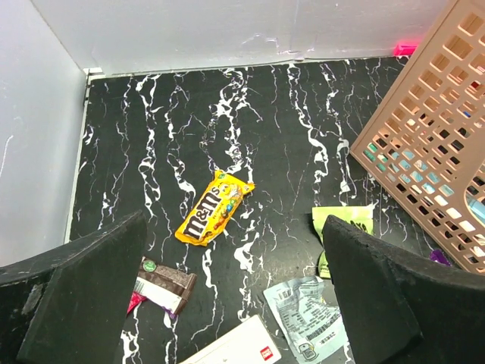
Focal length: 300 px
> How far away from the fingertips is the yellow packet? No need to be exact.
27 cm
